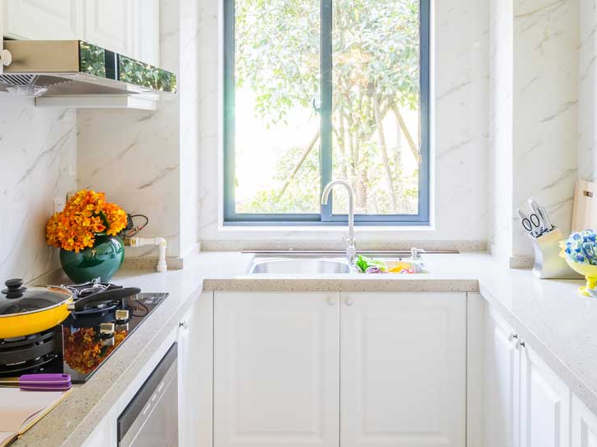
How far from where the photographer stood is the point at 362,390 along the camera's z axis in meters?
2.77

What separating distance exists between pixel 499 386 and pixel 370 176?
147cm

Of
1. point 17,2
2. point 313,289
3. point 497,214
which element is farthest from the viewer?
point 497,214

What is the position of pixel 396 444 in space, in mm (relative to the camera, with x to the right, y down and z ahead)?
(402, 905, 2784)

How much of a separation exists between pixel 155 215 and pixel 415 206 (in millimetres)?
1370

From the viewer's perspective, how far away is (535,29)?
9.82 ft

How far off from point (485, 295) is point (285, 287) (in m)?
0.78

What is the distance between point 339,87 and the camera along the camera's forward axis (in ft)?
11.9

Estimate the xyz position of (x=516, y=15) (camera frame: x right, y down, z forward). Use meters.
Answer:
(0.96, -0.92, 2.99)

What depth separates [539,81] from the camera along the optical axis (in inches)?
118

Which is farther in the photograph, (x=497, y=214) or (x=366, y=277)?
(x=497, y=214)

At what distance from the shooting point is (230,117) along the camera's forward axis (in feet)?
11.9

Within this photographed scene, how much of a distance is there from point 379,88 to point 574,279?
4.69 feet

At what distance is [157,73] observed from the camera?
2.28m

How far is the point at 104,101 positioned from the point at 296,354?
122 cm

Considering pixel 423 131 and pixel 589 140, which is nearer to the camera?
pixel 589 140

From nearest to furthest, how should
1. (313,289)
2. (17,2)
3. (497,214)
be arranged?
(17,2), (313,289), (497,214)

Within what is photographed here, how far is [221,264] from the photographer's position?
312 cm

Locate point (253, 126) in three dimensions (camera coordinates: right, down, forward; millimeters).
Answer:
(-233, -513, 3634)

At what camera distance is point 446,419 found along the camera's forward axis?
2.77 metres

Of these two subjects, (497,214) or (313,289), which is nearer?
(313,289)

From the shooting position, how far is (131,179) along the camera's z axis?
3110mm

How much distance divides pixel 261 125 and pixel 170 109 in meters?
0.66
